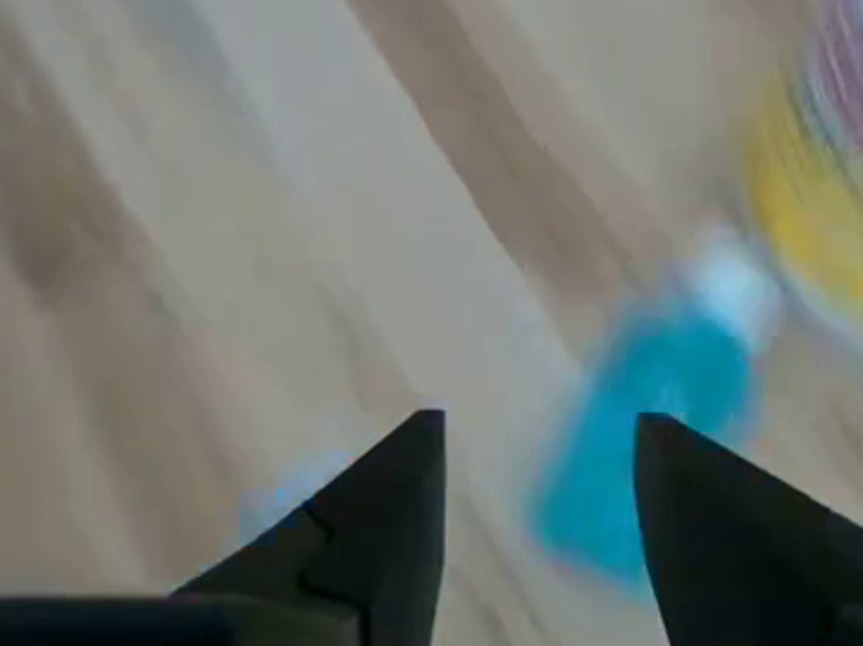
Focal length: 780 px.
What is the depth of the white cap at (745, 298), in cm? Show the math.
True span ≈ 3.0 cm
Endpoints: (700, 253), (776, 329)
Span in the image = √((776 - 700)² + (329 - 253)²) = 107 px
Distance = focal length · true span / span in the image = 780 · 3.0 / 107 = 21.9 cm
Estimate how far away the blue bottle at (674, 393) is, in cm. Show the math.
True span ≈ 9.8 cm
Endpoints: (573, 561), (755, 262)
Span in the image = √((755 - 573)² + (561 - 262)²) = 350 px
Distance = focal length · true span / span in the image = 780 · 9.8 / 350 = 21.8 cm
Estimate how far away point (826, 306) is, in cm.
21.2
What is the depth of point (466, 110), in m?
0.238
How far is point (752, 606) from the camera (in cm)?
7.0
